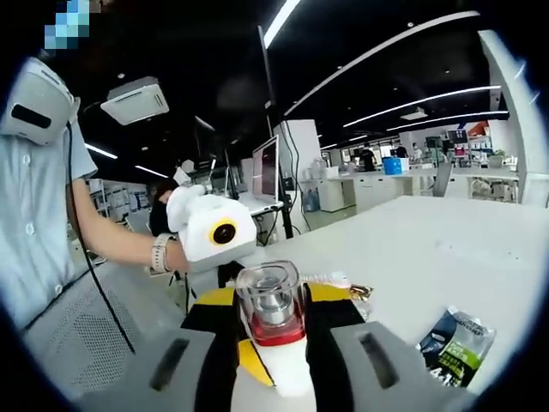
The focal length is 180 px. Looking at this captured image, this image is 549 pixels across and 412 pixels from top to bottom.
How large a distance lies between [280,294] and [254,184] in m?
0.817

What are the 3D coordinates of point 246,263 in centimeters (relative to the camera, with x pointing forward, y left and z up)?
(18.3, 2.7, -6.2)

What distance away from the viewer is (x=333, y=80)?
8.908 feet

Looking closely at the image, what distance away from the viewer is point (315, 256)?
0.471m

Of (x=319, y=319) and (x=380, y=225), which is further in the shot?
(x=380, y=225)

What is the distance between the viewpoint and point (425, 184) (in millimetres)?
2149

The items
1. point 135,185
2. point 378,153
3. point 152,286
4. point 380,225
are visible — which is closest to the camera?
point 152,286

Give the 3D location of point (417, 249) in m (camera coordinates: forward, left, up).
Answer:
(0.338, -0.365, -0.110)

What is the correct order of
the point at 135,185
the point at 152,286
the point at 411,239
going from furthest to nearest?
the point at 135,185
the point at 411,239
the point at 152,286

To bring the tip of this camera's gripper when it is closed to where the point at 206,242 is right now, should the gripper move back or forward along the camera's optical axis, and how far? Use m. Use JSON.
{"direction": "forward", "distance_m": 0.021}

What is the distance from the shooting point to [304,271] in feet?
1.324

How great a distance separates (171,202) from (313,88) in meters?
3.898

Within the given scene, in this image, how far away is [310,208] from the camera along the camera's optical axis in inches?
160.65

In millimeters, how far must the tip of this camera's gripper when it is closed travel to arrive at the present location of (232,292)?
48

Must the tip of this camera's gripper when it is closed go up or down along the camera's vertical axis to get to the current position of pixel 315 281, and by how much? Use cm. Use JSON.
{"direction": "down", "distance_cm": 8.9}

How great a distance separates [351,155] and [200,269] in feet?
18.240

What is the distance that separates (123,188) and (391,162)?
19.943 ft

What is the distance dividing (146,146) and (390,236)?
4.714 m

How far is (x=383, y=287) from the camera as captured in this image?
0.861 ft

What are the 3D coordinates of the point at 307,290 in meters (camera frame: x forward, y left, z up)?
(0.093, -0.020, -0.048)

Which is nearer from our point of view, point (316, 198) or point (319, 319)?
point (319, 319)

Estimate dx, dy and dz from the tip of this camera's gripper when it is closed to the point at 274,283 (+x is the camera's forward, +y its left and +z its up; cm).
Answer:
(-2.9, 1.0, 1.0)

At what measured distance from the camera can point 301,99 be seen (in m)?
3.582

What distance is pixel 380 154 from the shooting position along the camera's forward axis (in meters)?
4.691

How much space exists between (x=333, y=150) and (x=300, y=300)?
226.28 inches

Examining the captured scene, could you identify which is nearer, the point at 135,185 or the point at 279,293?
the point at 279,293

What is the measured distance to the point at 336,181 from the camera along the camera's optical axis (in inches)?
143.30
